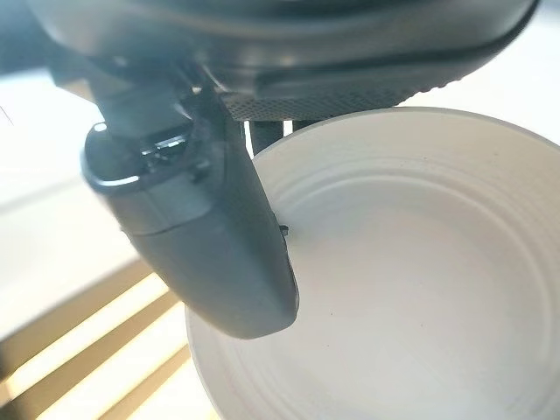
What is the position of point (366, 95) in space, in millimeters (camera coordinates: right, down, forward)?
(24, -35, 75)

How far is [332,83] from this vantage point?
0.211 feet

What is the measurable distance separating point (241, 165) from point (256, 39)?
2.4cm

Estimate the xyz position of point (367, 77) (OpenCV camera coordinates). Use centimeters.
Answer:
(2.2, -3.6, 6.7)

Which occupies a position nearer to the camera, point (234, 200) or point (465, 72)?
point (234, 200)

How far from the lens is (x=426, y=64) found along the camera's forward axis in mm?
69

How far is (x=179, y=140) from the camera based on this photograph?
4.4cm

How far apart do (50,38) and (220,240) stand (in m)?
0.039

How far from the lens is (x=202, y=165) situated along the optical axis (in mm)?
45

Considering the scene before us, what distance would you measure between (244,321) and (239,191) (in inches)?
1.50

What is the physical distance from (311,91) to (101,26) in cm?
4.3

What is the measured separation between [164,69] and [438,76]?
0.072m

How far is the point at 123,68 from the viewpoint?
1.58 inches

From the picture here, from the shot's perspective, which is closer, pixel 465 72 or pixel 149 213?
pixel 149 213

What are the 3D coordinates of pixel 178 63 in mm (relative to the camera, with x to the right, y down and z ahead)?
(-17, -26, 45)

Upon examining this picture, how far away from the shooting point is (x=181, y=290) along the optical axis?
0.200 feet

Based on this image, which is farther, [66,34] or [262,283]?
[262,283]

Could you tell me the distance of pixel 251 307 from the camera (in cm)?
6.8

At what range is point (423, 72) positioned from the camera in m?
0.071

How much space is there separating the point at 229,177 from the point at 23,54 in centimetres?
3.5

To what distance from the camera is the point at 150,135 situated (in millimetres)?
44
